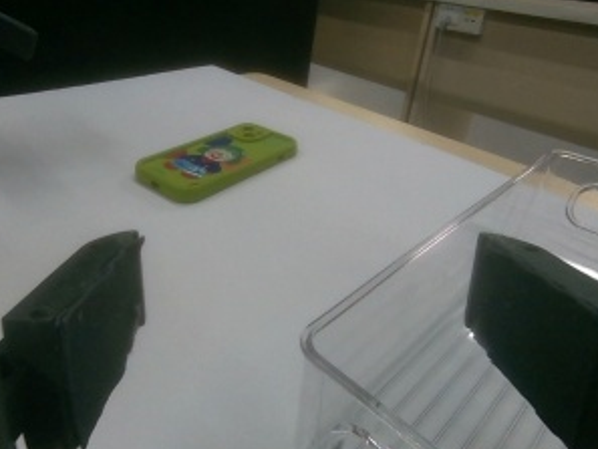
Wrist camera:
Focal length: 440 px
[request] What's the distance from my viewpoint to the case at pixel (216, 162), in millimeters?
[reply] 384 millimeters
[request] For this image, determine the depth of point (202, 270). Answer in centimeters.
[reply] 28.0 centimeters
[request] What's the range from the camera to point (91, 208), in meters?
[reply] 0.327 meters
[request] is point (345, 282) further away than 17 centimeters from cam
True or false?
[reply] true
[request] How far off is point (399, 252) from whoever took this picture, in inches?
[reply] 12.5 inches
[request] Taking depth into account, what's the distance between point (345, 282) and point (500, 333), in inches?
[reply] 7.5 inches
